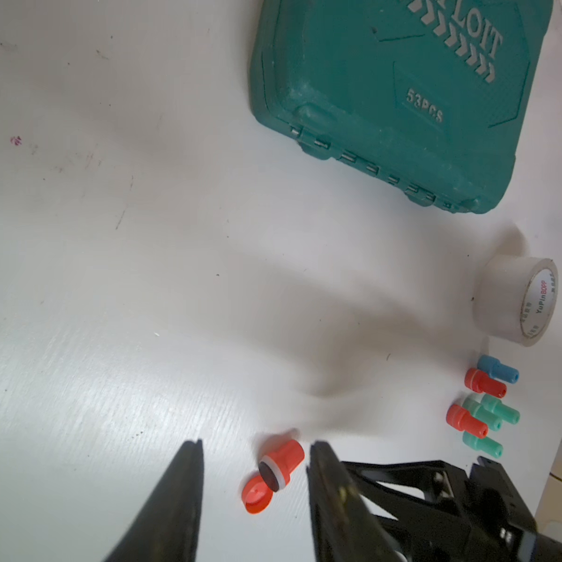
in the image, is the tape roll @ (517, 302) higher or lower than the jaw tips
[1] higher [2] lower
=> [1]
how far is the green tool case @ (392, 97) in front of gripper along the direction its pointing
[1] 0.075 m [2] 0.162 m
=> [2]
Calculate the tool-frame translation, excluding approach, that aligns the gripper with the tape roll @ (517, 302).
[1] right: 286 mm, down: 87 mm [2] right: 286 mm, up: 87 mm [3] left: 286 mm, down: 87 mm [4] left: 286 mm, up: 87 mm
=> [1]
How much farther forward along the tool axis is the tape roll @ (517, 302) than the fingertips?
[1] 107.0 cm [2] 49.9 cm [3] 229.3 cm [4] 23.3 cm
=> [4]
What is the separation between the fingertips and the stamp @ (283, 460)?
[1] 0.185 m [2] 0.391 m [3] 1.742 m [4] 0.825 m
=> [1]
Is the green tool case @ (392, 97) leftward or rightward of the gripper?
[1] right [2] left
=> [1]
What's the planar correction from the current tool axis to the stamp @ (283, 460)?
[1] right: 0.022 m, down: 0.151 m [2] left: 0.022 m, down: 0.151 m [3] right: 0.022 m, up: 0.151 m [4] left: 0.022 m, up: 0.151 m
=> [1]
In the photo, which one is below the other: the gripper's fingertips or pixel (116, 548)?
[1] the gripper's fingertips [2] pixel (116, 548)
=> [2]
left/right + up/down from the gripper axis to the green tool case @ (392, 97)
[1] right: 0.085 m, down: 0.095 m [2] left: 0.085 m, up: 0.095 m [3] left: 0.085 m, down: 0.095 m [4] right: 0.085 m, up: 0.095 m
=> [4]
